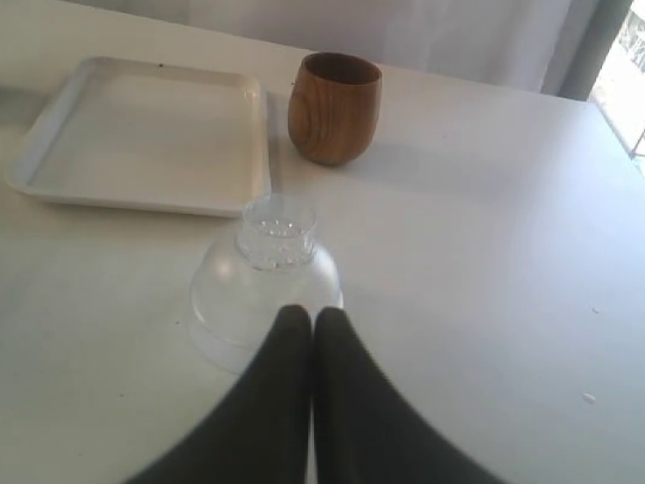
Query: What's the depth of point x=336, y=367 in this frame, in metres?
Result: Close to 0.093 m.
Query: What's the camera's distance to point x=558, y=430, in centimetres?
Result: That's 32.2 cm.
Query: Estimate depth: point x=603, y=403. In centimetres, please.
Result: About 34.2 cm from the camera.
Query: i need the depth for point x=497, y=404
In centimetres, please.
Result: 32.9 cm or so.
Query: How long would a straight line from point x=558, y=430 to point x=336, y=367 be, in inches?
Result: The distance is about 10.7 in.
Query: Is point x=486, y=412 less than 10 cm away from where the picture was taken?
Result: nope
